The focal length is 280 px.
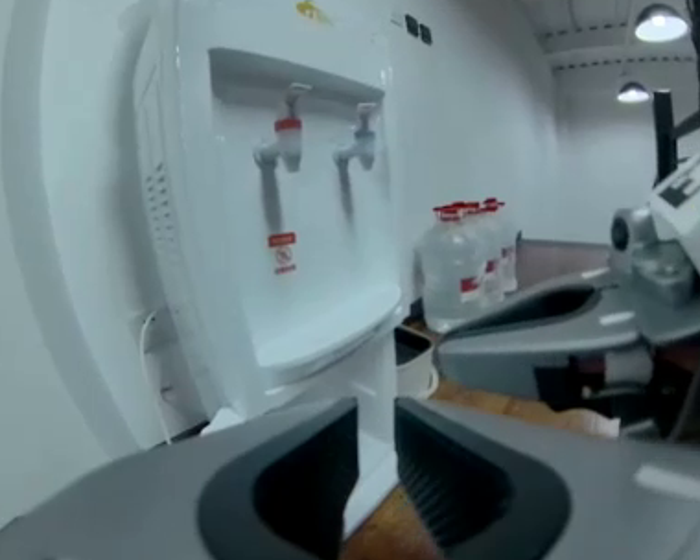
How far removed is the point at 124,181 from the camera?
0.443 meters

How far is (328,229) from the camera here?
0.339 metres

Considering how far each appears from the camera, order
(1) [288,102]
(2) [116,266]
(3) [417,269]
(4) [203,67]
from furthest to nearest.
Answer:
(3) [417,269] > (2) [116,266] > (1) [288,102] > (4) [203,67]

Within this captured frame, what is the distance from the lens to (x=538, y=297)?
5.90 inches

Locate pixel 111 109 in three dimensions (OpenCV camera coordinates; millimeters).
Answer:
(-477, -331, 391)

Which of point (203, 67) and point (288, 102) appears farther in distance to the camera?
point (288, 102)

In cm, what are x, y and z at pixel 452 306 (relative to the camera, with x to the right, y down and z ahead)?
(40.3, 10.8, 105.5)

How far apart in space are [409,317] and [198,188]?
1.064 metres

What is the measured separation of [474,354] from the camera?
0.124 m

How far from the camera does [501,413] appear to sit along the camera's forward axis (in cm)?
66.5

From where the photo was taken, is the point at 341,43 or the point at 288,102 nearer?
the point at 288,102

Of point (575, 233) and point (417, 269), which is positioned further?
point (575, 233)

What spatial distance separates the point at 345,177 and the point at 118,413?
2.223 ft

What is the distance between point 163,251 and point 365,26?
40.4cm

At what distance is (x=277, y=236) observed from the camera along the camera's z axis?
287 millimetres

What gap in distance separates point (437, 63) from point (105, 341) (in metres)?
1.672

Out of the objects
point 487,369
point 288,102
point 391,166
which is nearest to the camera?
point 487,369

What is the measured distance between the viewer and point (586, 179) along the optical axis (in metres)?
3.065

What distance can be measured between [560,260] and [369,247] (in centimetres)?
203.1

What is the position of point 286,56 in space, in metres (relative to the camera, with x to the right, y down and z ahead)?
(-0.062, -0.216, 0.217)

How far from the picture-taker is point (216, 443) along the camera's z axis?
2.85 inches

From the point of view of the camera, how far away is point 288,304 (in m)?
0.310

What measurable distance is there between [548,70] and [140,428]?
5419 mm
